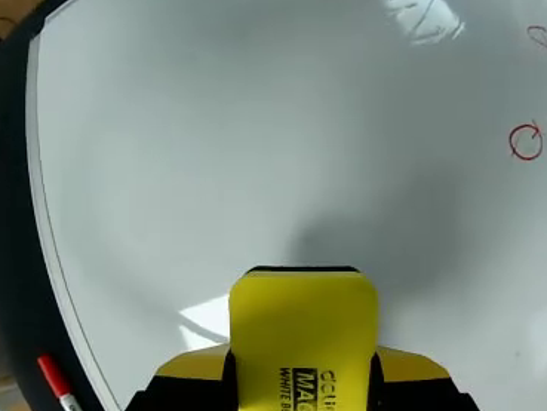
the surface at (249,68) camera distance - 19cm.
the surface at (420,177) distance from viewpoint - 17cm.
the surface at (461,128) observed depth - 17cm.
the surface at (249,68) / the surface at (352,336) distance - 17cm.
